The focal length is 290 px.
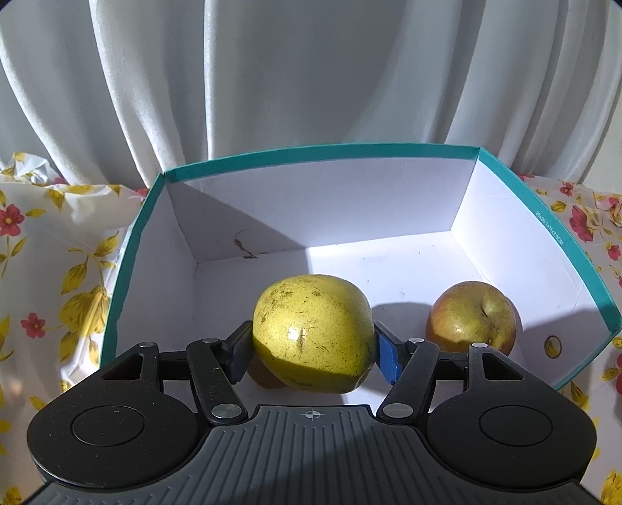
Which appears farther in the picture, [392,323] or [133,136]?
[133,136]

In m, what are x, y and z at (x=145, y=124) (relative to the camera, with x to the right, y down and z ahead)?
(-0.191, -0.152, 0.271)

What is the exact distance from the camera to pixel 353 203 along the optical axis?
25.4cm

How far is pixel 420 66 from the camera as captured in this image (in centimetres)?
29.3

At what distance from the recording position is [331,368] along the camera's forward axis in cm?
10.9

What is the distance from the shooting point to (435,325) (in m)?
0.185

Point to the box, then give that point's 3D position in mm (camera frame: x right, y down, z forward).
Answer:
(537,233), at (179, -18, 179)

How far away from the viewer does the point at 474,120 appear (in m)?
0.348

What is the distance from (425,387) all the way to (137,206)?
1.140ft

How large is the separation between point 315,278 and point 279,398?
0.108 m

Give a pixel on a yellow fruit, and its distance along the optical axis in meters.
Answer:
(313, 334), 0.110 meters

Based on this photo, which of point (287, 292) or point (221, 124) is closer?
point (287, 292)

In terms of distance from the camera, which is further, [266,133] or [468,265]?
[266,133]

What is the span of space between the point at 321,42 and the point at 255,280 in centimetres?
26.8

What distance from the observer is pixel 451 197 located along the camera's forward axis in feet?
0.876

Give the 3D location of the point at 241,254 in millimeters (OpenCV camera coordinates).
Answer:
(-67, -2, 276)

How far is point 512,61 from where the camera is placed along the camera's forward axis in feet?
0.857

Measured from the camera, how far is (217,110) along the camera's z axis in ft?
0.927
